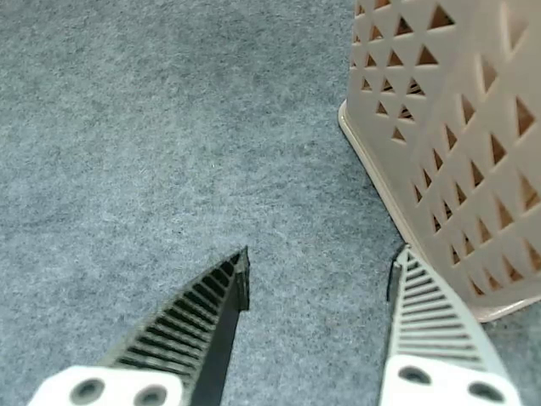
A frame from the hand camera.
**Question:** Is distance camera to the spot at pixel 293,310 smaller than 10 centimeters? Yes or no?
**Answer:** no

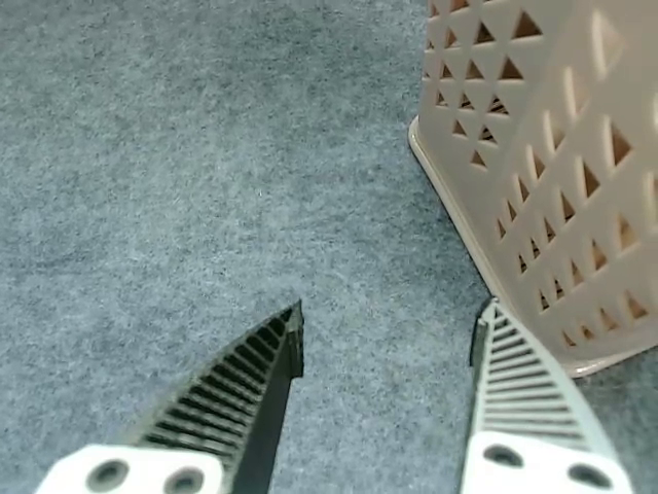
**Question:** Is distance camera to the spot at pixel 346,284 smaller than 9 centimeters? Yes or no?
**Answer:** no

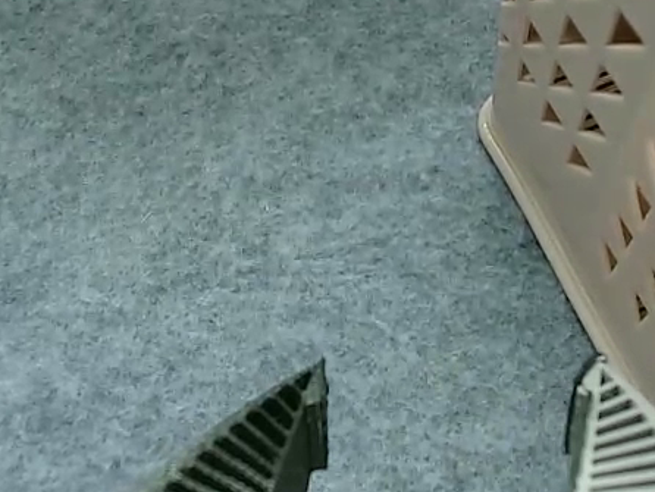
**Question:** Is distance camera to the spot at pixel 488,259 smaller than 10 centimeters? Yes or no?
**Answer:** no

